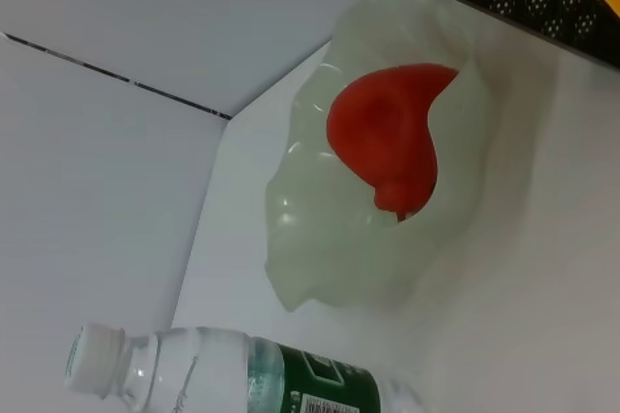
The picture puts the bottle @ <237, 396> at a depth of 0.37 m.
The span of the white cap @ <96, 346> from edge to edge is 0.02 m.
The distance separating the white cap @ <96, 346> and the bottle @ <237, 396> is roughly 0.07 m.
